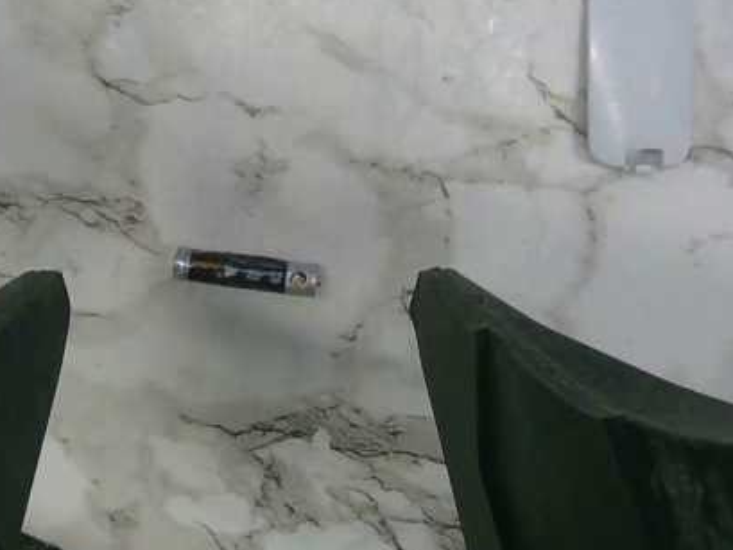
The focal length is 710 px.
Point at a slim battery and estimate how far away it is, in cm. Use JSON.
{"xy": [205, 267], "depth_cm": 20.5}
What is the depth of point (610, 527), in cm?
6.6
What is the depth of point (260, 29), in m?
0.202
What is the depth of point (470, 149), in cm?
20.2
